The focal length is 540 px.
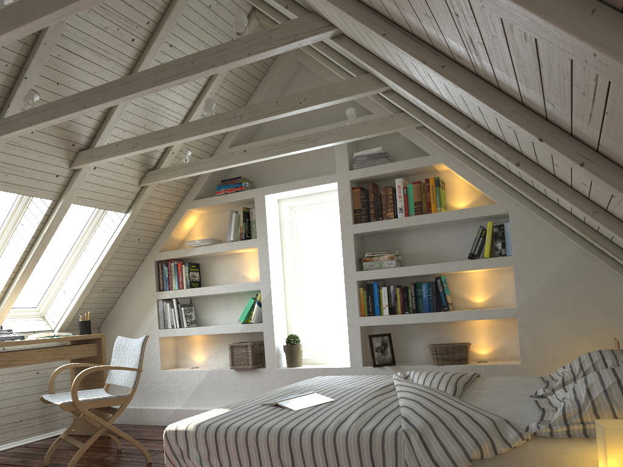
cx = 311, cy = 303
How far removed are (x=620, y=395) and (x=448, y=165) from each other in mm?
2221

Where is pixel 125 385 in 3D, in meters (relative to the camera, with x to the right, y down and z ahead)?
(-1.18, 0.52, 3.40)

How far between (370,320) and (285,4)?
2148mm

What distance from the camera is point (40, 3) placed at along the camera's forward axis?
1733 mm

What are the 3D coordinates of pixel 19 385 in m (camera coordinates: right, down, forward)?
(-2.25, 0.63, 4.12)

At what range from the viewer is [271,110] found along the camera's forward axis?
274cm

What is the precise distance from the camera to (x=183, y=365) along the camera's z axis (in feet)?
15.4

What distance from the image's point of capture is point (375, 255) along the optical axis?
3.68m

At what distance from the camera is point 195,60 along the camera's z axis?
7.24 feet

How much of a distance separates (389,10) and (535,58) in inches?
18.7

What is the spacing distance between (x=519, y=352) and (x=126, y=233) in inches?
119

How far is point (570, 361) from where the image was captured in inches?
125

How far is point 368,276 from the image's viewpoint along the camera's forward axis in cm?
372

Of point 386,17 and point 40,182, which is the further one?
point 40,182

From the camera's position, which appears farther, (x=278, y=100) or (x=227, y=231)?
(x=227, y=231)

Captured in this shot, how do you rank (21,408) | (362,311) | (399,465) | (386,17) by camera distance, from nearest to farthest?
1. (386,17)
2. (399,465)
3. (362,311)
4. (21,408)

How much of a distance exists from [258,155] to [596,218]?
2.32m

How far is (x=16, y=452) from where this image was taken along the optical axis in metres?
3.86

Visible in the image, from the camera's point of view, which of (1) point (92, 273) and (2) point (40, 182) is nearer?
(2) point (40, 182)

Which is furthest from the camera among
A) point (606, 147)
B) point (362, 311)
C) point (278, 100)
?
point (362, 311)

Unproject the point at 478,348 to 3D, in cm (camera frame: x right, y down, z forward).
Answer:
(113, 31, 360)

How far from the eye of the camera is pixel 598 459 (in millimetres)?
1418

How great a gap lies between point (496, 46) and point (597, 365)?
1.71 metres
